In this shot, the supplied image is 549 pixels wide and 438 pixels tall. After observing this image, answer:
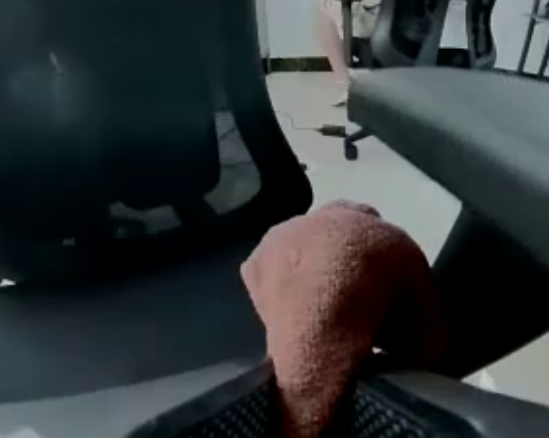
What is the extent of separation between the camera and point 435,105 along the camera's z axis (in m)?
0.087

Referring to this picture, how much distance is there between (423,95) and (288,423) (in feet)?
0.412

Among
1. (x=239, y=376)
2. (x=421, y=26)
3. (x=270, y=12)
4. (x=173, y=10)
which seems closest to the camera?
(x=239, y=376)

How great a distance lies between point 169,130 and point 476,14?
104.6cm

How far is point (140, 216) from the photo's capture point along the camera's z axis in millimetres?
334

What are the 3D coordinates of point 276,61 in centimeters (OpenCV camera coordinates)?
(-0.8, -125.6, 215.9)

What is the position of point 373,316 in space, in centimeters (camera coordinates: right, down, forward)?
(3.2, 3.2, 8.9)

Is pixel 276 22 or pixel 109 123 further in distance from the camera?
pixel 276 22

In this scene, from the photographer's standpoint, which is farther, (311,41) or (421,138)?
(311,41)

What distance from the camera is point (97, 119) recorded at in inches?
11.23

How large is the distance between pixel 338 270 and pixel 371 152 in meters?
1.249

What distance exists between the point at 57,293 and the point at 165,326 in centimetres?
18.6

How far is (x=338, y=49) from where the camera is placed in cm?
119.9

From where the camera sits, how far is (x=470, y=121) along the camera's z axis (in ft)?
0.236

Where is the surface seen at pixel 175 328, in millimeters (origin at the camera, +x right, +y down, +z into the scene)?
(-88, 96, 249)

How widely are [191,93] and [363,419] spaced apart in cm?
29.8

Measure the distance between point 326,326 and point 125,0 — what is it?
1.180ft

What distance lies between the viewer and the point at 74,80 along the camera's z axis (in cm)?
27.3

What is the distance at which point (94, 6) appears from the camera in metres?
0.255

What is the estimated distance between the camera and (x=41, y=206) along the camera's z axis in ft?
1.026

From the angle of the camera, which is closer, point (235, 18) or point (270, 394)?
point (270, 394)

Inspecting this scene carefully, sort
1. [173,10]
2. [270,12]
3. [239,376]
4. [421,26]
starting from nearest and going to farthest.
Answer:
[239,376] < [173,10] < [421,26] < [270,12]

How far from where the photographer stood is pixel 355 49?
103.6 centimetres
